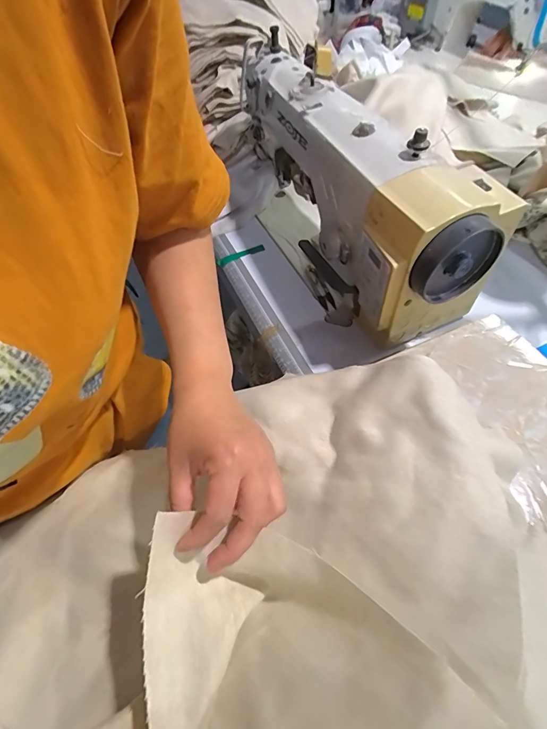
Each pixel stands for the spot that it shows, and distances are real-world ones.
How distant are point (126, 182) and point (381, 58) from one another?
1185mm

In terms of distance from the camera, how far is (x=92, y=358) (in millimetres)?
228

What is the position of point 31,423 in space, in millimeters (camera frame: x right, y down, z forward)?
(-142, 35, 216)

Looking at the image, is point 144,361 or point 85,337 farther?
point 144,361

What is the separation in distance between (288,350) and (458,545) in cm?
34.5

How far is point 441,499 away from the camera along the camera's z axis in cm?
27.9

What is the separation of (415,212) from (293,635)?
0.386 m

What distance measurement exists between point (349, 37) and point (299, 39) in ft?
1.185

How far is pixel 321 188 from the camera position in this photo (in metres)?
0.508

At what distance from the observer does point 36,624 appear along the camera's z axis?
0.314 m

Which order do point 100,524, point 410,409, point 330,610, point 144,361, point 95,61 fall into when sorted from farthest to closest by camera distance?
point 144,361 > point 100,524 > point 410,409 > point 330,610 > point 95,61

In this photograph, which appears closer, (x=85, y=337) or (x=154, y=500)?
(x=85, y=337)

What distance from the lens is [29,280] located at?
182 millimetres

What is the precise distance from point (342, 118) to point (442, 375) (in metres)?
0.378

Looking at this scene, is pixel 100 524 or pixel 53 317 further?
pixel 100 524

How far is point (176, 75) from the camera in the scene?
8.88 inches

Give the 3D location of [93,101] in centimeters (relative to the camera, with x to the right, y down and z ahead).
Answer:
(-8.7, -12.7, 17.8)

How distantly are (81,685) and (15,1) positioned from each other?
1.384 feet

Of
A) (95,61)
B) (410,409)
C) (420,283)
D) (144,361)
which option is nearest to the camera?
(95,61)

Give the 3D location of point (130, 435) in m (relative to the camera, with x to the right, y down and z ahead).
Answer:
(-0.173, 0.087, 0.447)

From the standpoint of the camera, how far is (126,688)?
28.3 cm

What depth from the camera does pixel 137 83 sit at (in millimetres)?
198

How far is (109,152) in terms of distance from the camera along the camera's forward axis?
192 millimetres
